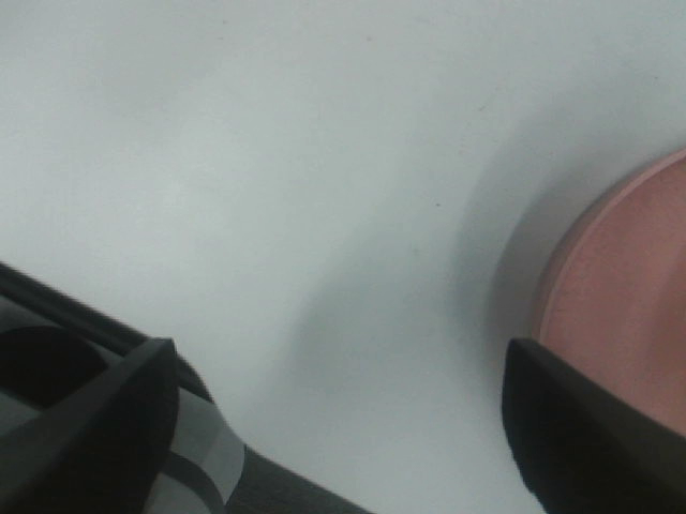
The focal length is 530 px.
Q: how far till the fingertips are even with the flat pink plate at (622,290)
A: 0.118 metres ahead.
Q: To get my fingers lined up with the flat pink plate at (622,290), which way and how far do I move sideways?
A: 0.130 metres to the right, more or less.
